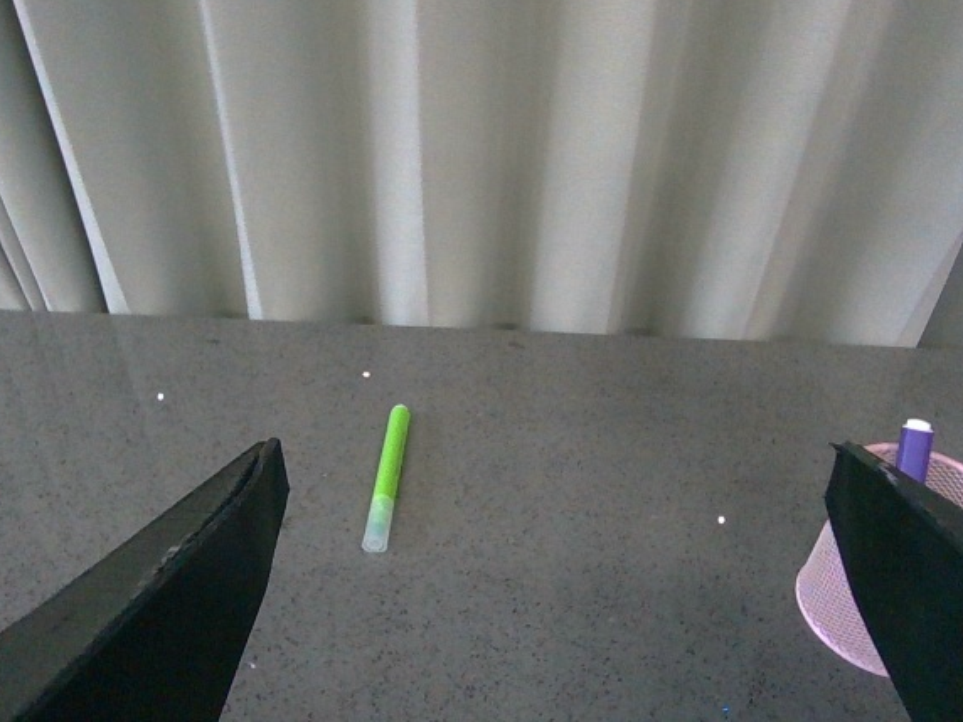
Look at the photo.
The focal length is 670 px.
For alignment with the green pen seen at (x=376, y=537), how much vertical motion in the tool frame does the gripper need (inches)? Use a full sentence.
To bring the jaws onto the green pen seen at (x=376, y=537) vertically in the wrist view, the gripper should travel 10.4 inches down.
Estimate the distance between the fingertips and the purple pen seen at (x=915, y=448). Use inches. Reply in plain English.
Distance from the fingertips to the purple pen seen at (x=915, y=448): 14.0 inches.
Which side would I find the green pen seen at (x=376, y=537) on relative to my fingers, left or right? Use a full sentence.
To grasp the green pen seen at (x=376, y=537), the jaws have to slide left.
Along the tool's pointing axis, how far past the tip is the green pen seen at (x=376, y=537) (inches)? Use a full sentence.
The fingertips would draw level with the green pen seen at (x=376, y=537) after a forward move of 9.1 inches.
